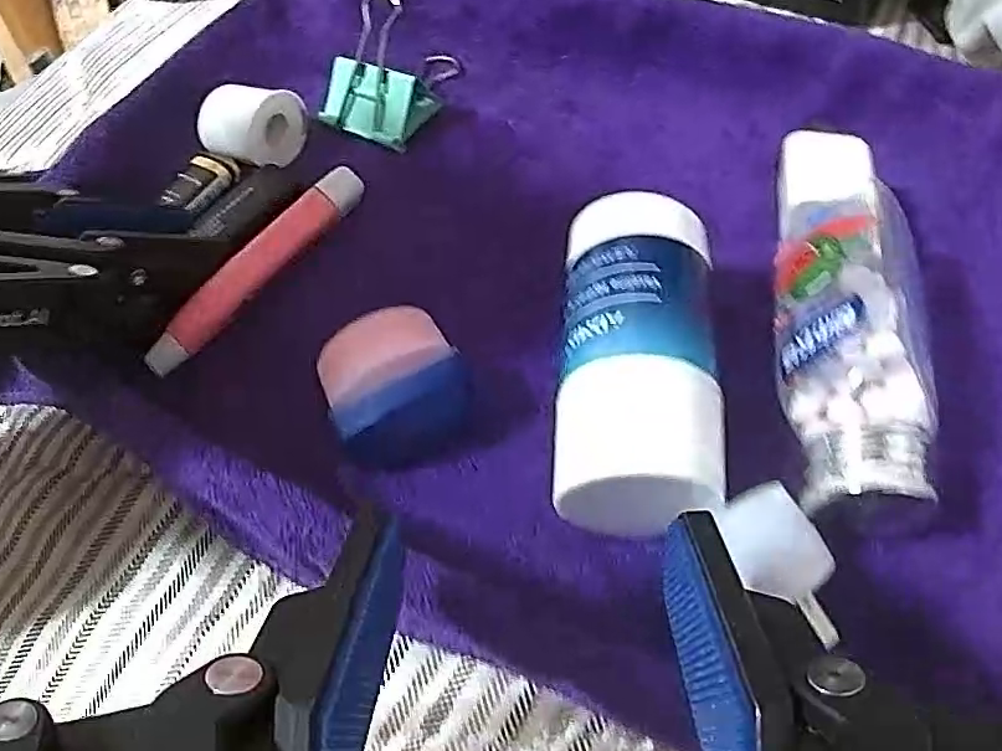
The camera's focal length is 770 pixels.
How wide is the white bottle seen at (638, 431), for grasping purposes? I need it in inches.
1.3 inches
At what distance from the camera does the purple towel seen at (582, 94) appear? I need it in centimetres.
26.3 centimetres
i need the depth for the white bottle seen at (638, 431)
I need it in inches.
5.7 inches
